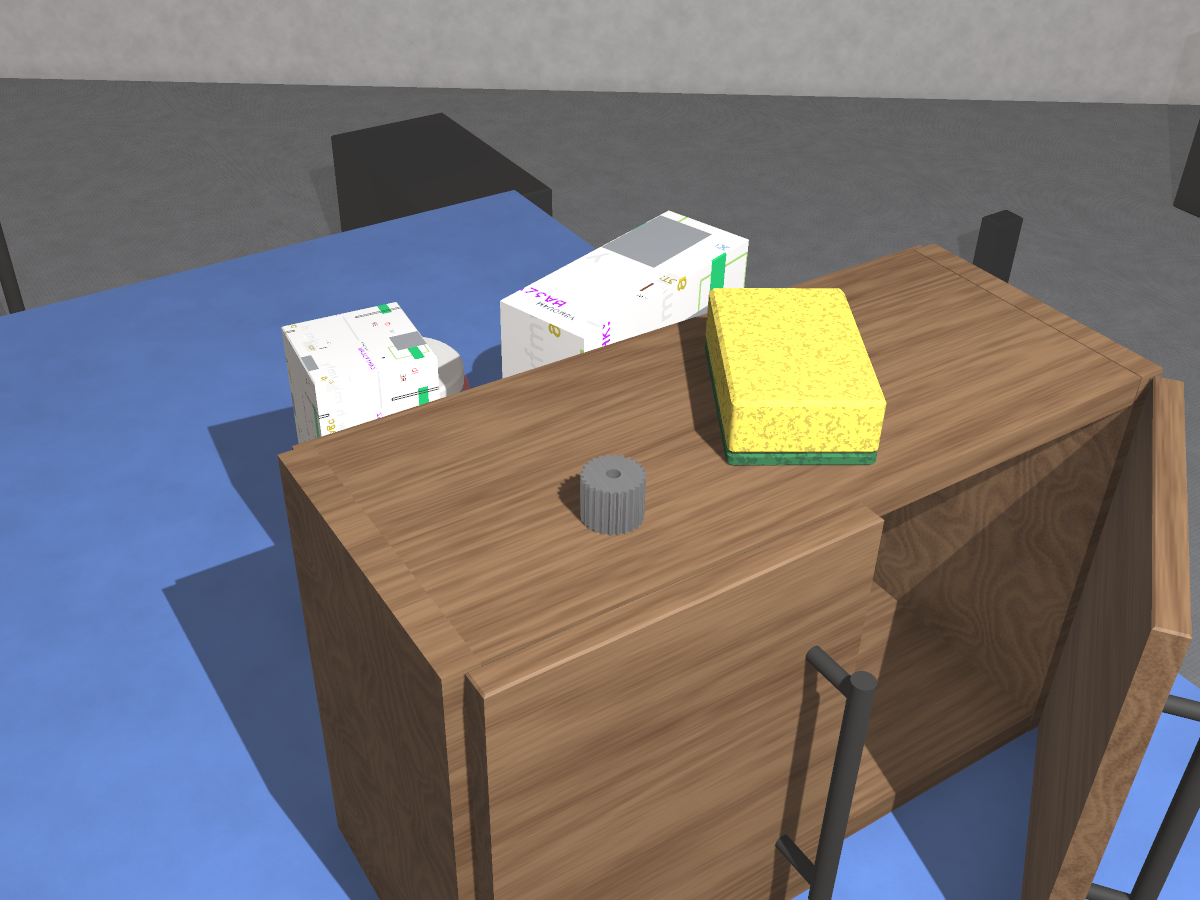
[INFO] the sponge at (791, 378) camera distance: 53.9 centimetres
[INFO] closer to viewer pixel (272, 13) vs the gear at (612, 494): the gear at (612, 494)
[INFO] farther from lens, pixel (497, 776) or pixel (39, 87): pixel (39, 87)
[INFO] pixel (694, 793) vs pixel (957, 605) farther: pixel (957, 605)
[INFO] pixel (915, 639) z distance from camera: 79.4 centimetres
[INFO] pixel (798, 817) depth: 61.1 centimetres
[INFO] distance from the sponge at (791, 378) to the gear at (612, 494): 10.3 centimetres
